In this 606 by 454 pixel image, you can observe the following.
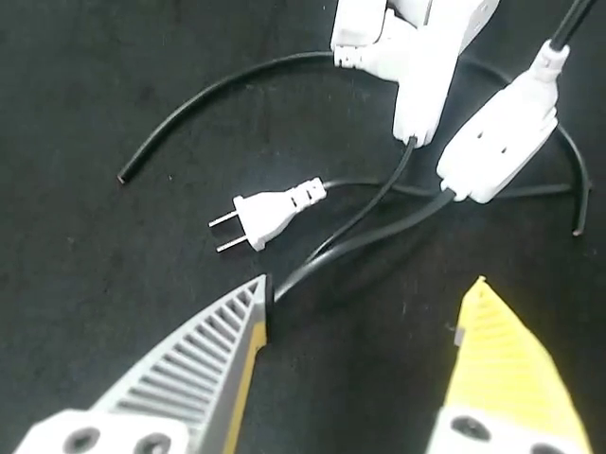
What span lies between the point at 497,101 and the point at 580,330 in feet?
0.33

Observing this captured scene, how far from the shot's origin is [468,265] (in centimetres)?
18.6

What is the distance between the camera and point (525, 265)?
0.610 ft

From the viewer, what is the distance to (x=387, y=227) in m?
0.19

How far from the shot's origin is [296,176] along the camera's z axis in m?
0.20

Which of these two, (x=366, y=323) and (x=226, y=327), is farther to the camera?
(x=366, y=323)

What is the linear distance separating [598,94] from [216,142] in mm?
196

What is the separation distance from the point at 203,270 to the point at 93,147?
3.31 inches

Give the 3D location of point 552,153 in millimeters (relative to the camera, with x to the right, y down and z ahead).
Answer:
(124, -33, 206)

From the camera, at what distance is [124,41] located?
0.764 ft

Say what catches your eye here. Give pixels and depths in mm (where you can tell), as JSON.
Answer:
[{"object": "black cord", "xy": [360, 241]}, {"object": "loose plug", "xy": [270, 213], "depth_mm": 180}]

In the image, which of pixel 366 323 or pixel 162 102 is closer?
pixel 366 323

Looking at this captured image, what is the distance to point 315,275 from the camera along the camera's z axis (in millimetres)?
184

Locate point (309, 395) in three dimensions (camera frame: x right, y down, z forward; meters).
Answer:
(0.006, 0.067, 0.167)

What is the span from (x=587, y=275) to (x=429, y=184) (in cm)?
7.6

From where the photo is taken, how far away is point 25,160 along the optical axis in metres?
0.21

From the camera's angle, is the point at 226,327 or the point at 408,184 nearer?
the point at 226,327

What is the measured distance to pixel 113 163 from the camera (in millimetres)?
205
